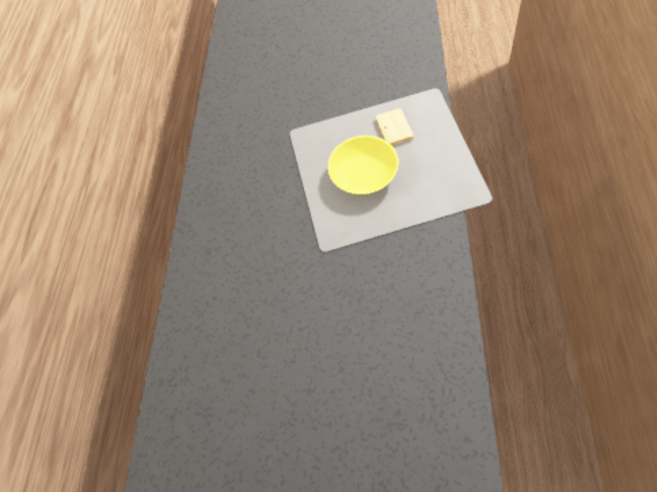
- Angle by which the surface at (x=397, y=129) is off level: 0°
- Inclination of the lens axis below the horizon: 62°
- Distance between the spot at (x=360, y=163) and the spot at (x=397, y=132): 9.0 centimetres
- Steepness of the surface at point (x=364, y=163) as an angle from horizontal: 1°
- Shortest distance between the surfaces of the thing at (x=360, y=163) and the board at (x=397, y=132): 1.4 centimetres
